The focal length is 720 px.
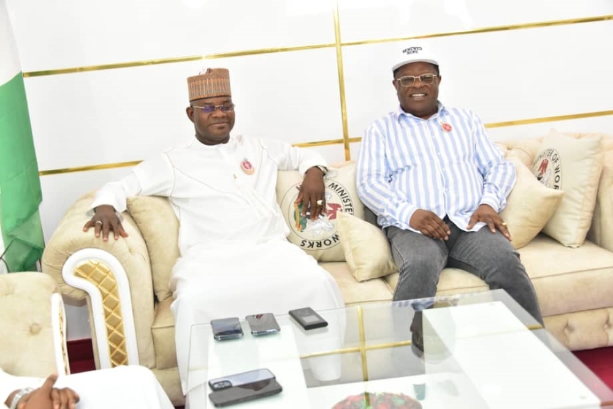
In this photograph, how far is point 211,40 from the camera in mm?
3514

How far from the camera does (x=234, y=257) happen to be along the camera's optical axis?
284 cm

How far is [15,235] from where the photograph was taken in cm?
311

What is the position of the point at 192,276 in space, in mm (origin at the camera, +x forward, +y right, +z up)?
(2729, -435, -275)

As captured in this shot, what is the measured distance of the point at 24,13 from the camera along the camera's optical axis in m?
3.38

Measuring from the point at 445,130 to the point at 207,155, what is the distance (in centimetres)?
107

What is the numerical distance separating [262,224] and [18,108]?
1.27 metres

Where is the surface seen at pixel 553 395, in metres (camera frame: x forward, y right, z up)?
(1.77, 0.61, -0.47)

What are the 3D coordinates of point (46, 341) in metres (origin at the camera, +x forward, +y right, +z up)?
(2.15, -0.78, -0.41)

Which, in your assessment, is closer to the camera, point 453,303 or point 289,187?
point 453,303

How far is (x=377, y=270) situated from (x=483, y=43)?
144 cm

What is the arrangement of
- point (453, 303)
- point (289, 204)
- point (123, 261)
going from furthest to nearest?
point (289, 204), point (123, 261), point (453, 303)

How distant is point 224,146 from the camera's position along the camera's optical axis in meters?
3.21

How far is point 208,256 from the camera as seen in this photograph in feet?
9.41

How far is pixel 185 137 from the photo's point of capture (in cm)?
359

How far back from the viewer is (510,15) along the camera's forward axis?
361cm

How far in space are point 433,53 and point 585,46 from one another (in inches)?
31.5

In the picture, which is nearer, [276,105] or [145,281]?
[145,281]

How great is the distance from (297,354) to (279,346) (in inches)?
3.0

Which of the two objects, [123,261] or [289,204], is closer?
[123,261]

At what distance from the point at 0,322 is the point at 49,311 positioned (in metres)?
0.14

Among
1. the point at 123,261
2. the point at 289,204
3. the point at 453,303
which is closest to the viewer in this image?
the point at 453,303

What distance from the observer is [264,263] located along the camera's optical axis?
2789 millimetres
